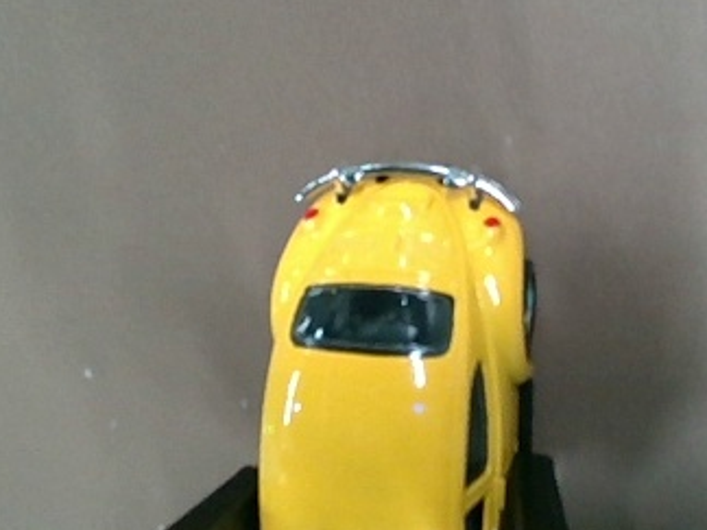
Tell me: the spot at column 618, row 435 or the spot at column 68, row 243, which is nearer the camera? the spot at column 618, row 435
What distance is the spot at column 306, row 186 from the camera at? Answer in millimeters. around 166 millimetres
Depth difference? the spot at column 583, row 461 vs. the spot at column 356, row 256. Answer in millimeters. around 21 millimetres
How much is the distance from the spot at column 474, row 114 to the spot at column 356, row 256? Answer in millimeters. around 38 millimetres
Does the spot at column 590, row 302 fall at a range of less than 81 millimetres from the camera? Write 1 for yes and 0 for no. 0
